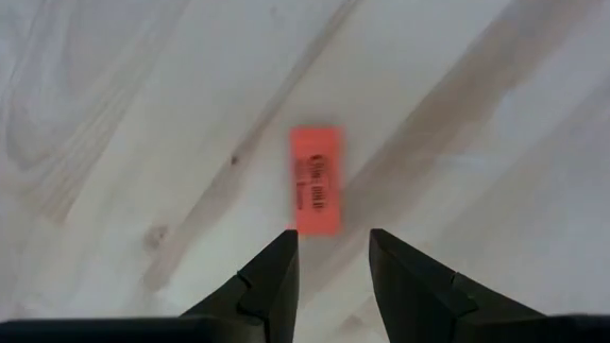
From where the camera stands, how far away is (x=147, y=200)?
0.16 m

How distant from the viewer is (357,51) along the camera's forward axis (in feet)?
0.44

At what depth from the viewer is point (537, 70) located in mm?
133

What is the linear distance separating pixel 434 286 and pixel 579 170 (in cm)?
12.0

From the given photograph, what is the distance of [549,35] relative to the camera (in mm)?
129

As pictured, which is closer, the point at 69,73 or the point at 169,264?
the point at 69,73

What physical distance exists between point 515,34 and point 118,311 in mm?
225

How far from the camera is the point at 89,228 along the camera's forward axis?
16.6 centimetres

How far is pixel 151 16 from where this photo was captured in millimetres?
134

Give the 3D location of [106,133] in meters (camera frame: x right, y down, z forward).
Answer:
(-0.088, -0.017, 0.150)

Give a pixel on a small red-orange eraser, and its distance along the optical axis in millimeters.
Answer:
(316, 195), 146 millimeters

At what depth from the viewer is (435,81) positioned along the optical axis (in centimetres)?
13.6

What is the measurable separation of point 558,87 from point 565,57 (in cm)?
1.1

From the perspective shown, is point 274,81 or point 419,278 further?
point 274,81

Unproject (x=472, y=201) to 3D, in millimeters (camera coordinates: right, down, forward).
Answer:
(73, 13, 151)

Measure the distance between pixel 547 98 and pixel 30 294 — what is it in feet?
0.87

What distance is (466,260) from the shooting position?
0.16 meters

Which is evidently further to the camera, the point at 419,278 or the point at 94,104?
the point at 94,104
